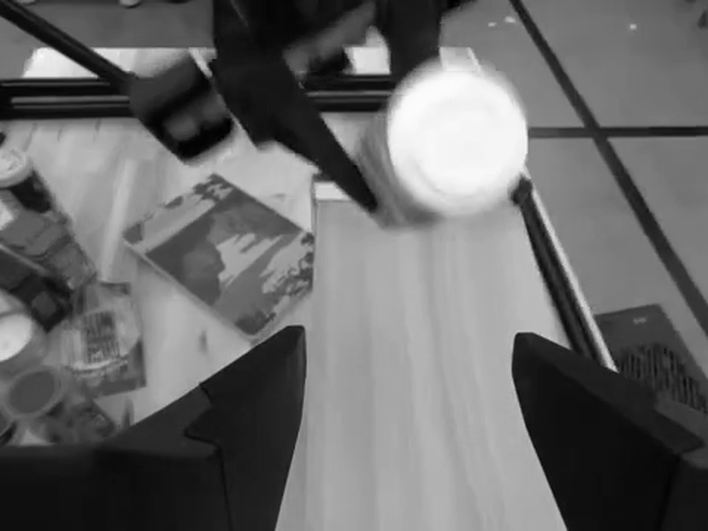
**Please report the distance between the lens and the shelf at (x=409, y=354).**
36.0 cm

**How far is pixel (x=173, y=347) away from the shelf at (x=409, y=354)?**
28.0 cm

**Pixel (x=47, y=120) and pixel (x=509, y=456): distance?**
75.3 cm

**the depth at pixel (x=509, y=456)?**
32.0 cm

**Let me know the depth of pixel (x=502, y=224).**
44.0 cm

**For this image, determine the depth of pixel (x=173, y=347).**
51.2 cm

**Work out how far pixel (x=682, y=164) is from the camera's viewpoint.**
185.8 cm

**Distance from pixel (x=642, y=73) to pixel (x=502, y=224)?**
232.2 cm

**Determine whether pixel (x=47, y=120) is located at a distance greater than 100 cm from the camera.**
no

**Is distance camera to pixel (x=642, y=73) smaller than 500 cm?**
yes

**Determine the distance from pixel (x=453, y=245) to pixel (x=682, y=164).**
192.7 cm

